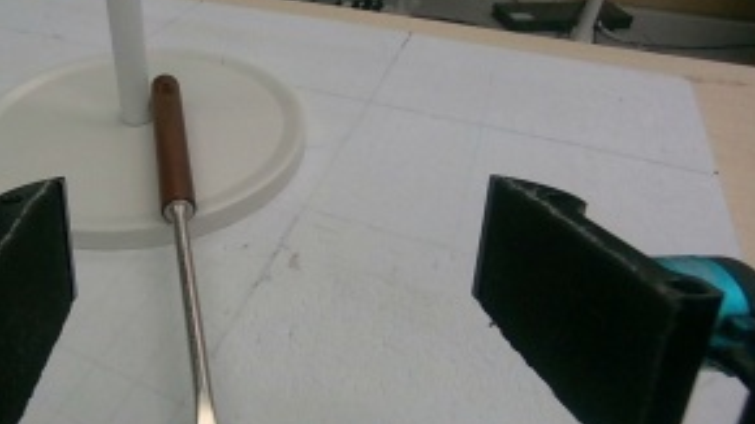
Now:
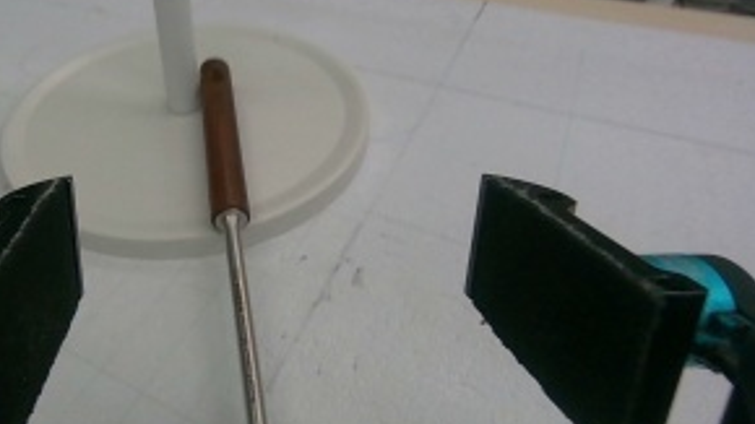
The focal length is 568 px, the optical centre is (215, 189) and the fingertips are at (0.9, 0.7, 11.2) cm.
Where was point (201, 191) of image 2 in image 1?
[152, 188]
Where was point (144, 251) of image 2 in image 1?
[99, 242]
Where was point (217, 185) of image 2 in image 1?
[166, 182]
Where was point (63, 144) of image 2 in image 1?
[24, 151]
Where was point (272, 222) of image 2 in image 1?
[216, 215]
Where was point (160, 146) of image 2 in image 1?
[114, 152]
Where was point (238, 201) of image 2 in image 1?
[185, 194]
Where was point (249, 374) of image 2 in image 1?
[195, 343]
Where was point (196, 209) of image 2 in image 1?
[147, 204]
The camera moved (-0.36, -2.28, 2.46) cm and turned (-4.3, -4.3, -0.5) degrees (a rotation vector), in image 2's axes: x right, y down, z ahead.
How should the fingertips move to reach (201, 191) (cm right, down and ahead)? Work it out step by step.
Same point in image 1: (152, 188)
Lens distortion: small
With the camera's turn undone = (152, 188) rotated by (4.3, 4.3, 0.5) degrees = (195, 145)
Parallax in y = 145 - 191 = -46 px
Pixels from centre = 145 - 189 = -44 px
Depth = (focal length * move down - pixels from centre * move ahead) / parallax = (568 * (-2.28) - (-44) * 2.46) / (-46) = (-1295.04 - (-108.24)) / (-46) = -1186.8 / (-46) = 25.8 cm
Right of the camera = (x - centre x) * depth / focal length = (201 - 215) * 25.8 / 568 = -0.6 cm
Down from the camera = (y - centre y) * depth / focal length = (191 - 189) * 25.8 / 568 = 0.1 cm
Offset = (right, down, depth) - fingertips = (-0.6, 0.1, 25.8) - (0.9, 0.7, 11.2) = (-1.5, -0.6, 14.6) cm
Between the fingers? no
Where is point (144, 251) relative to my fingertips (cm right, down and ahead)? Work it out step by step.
Same point in image 1: (99, 242)
Lens distortion: small
With the camera's turn undone = (99, 242) rotated by (4.3, 4.3, 0.5) degrees = (143, 198)
Parallax in y = 198 - 251 = -53 px
Pixels from centre = 198 - 189 = 9 px
Depth = (focal length * move down - pixels from centre * move ahead) / parallax = (568 * (-2.28) - 9 * 2.46) / (-53) = (-1295.04 - 22.14) / (-53) = -1317.18 / (-53) = 24.9 cm
Right of the camera = (x - centre x) * depth / focal length = (144 - 215) * 24.9 / 568 = -3.1 cm
Down from the camera = (y - centre y) * depth / focal length = (251 - 189) * 24.9 / 568 = 2.7 cm
Offset = (right, down, depth) - fingertips = (-3.1, 2.7, 24.9) - (0.9, 0.7, 11.2) = (-4.0, 2.0, 13.7) cm
Between the fingers? no
